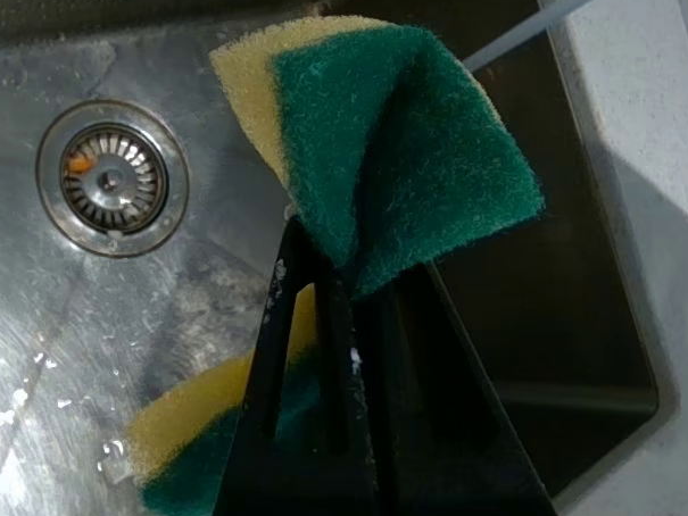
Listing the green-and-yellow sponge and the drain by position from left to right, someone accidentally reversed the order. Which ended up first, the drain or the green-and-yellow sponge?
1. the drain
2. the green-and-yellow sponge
2

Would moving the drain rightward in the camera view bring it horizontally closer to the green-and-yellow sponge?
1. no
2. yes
2

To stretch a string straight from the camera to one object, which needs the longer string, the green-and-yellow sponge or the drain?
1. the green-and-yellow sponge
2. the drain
2

